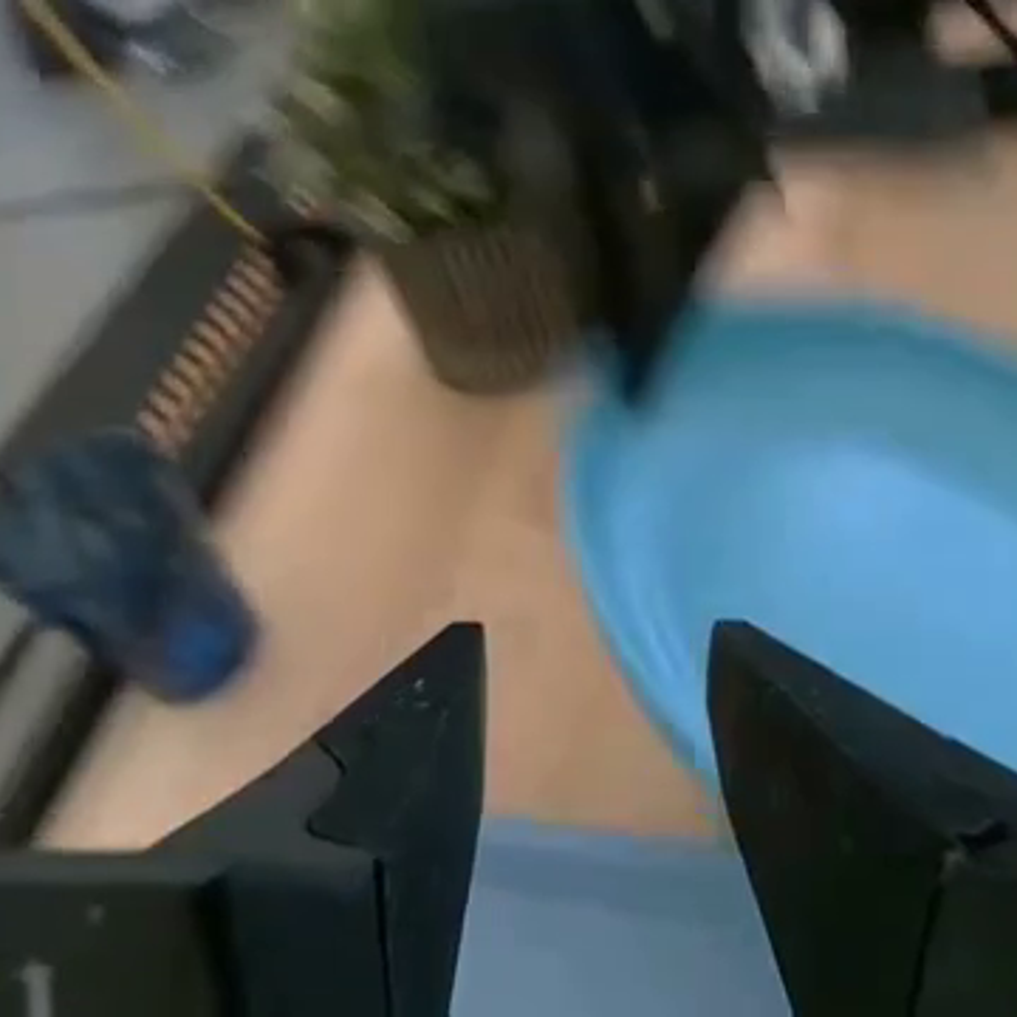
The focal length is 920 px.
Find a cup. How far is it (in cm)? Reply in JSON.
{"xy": [122, 569], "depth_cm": 37.5}
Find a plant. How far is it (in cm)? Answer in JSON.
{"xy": [461, 199], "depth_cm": 43.8}
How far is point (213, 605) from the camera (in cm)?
41.7
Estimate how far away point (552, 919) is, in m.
0.328
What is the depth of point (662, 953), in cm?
31.1
